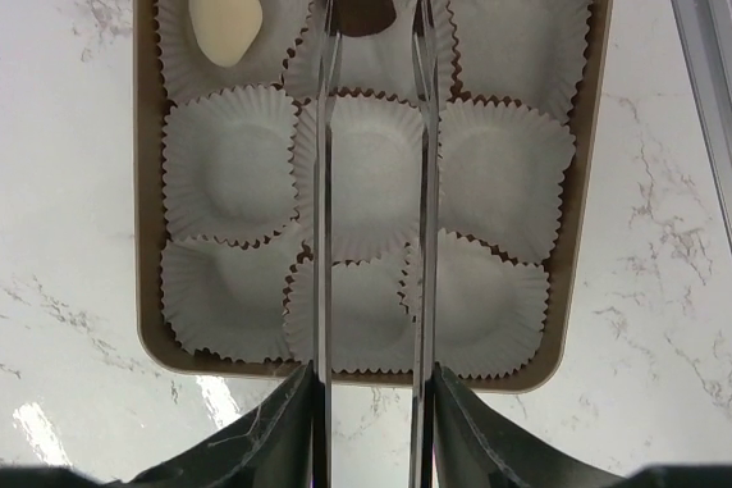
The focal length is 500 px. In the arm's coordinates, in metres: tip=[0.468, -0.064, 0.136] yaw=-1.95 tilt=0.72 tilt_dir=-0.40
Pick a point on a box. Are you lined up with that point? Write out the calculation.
Box: pixel (152, 106)
Going straight down, the gripper lands at: (370, 318)
Gap right in the image ≈ -0.091 m
Gap up in the image ≈ 0.096 m
Image right, in the arm's axes = (cos(yaw), sin(yaw)) = (cos(-1.95), sin(-1.95)) = (-0.370, -0.929)
Image up, in the arm's axes = (-sin(yaw), cos(yaw)) = (0.929, -0.370)
Move = gap right * image right + gap up * image up = -0.091 * (-0.370, -0.929) + 0.096 * (0.929, -0.370) = (0.123, 0.049) m
Goal = tip + move = (0.468, -0.064) + (0.123, 0.049) = (0.591, -0.015) m
Length of the move = sqrt(0.123^2 + 0.049^2) = 0.132 m
Lined up (within 0.02 m)? 0.132 >= 0.02, so no
